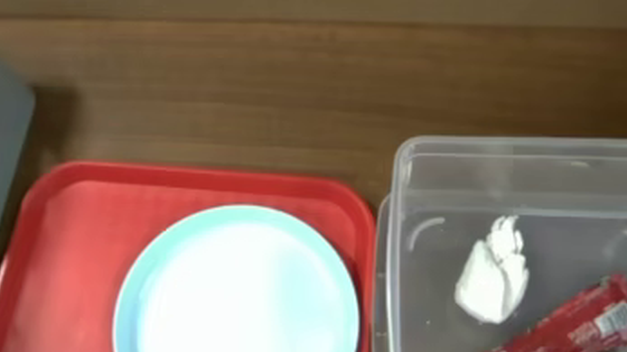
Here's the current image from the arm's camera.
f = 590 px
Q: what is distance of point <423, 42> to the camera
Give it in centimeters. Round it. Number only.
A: 56
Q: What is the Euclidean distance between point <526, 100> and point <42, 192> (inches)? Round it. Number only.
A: 17
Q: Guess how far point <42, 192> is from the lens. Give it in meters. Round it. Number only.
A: 0.50
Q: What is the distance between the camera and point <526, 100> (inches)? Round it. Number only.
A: 21
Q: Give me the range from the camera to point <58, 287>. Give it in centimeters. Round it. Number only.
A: 47
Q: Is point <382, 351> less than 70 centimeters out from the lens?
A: yes
